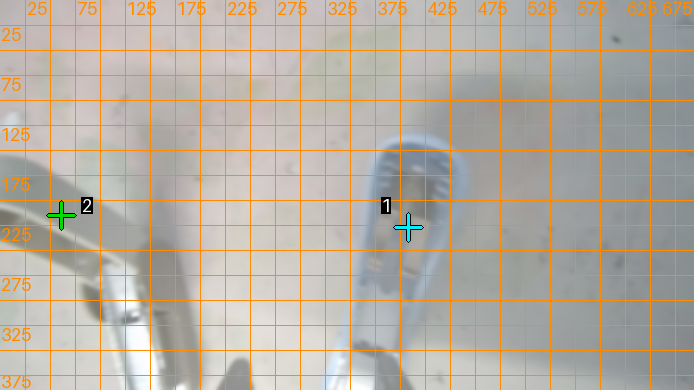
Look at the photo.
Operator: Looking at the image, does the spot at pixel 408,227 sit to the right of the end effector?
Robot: Yep.
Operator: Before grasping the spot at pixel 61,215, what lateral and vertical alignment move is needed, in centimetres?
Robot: 7.5 centimeters to the left; 1.9 centimeters up.
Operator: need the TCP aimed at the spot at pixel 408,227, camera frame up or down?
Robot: Up.
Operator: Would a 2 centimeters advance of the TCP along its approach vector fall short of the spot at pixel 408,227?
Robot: Yep.
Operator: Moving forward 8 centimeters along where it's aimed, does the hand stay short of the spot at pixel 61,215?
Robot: Nope.
